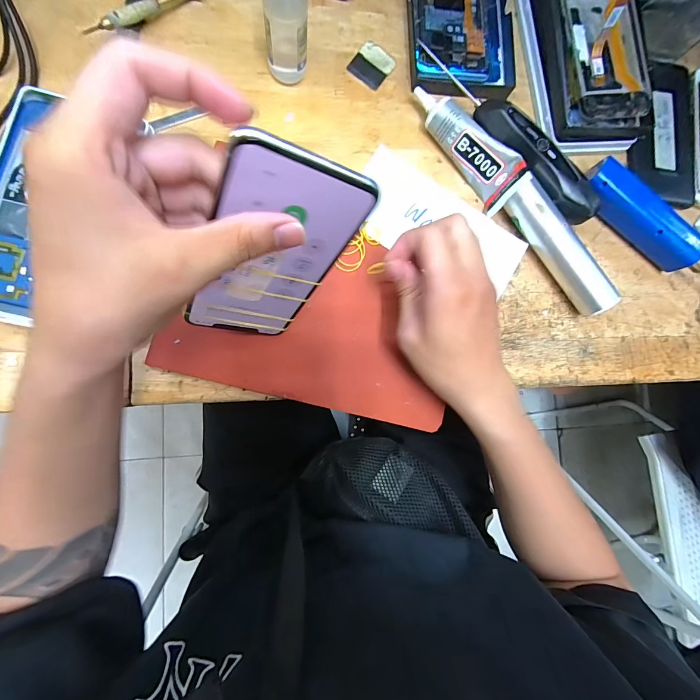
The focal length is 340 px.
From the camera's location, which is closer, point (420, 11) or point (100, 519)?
point (100, 519)

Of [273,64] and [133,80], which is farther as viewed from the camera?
[273,64]

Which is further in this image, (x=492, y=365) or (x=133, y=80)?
(x=492, y=365)

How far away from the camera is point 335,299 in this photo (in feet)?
0.949

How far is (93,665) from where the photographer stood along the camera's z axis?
20.1 centimetres

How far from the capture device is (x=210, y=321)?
0.250 metres

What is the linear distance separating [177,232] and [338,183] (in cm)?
7.7

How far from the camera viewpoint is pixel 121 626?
232 millimetres

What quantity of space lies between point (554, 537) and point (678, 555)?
2.139 ft

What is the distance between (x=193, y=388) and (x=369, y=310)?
0.160 meters

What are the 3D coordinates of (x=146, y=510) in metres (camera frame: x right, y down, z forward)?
(-0.539, 0.427, 0.899)

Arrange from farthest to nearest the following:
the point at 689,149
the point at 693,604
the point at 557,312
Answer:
1. the point at 693,604
2. the point at 689,149
3. the point at 557,312

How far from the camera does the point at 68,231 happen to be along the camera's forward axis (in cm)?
13.1

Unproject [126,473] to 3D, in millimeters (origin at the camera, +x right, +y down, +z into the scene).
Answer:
(-571, 314, 863)

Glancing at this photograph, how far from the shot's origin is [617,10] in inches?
11.63

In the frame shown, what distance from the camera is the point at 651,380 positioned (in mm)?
342

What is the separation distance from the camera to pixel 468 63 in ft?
1.075

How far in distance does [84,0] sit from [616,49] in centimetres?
48.5

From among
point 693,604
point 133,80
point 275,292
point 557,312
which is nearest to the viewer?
point 133,80

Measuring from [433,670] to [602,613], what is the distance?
0.471 ft

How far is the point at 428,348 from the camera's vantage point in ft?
0.792

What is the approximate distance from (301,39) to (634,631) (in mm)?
517

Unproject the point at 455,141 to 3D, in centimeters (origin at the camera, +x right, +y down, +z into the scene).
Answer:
(9.6, -19.1, 30.9)
